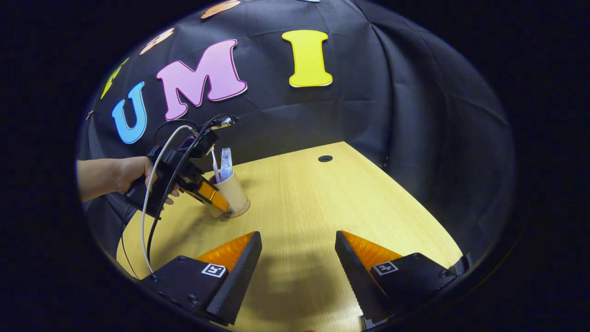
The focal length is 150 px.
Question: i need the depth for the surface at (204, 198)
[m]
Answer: 0.251 m

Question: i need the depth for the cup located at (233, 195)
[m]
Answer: 0.347 m

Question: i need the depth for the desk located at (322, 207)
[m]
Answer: 0.328 m

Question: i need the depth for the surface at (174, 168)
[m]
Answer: 0.176 m

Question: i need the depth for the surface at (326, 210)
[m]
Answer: 0.317 m

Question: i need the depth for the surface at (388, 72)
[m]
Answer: 0.406 m

